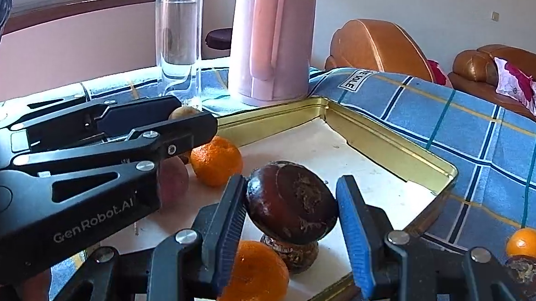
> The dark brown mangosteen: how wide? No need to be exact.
Roughly 4 centimeters
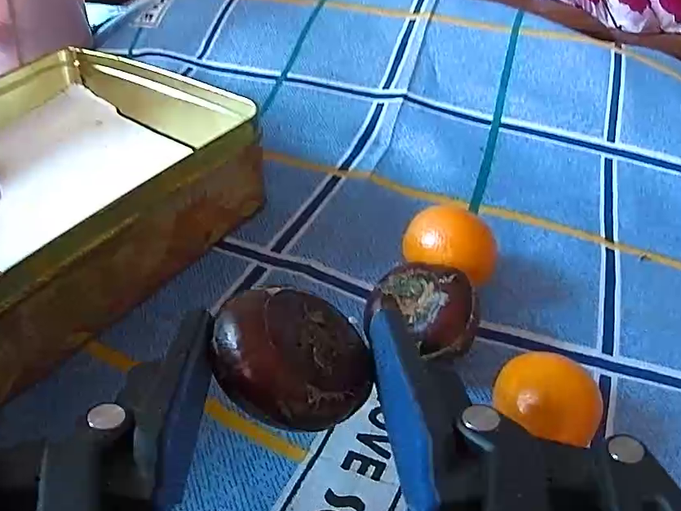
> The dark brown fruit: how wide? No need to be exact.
Roughly 4 centimeters
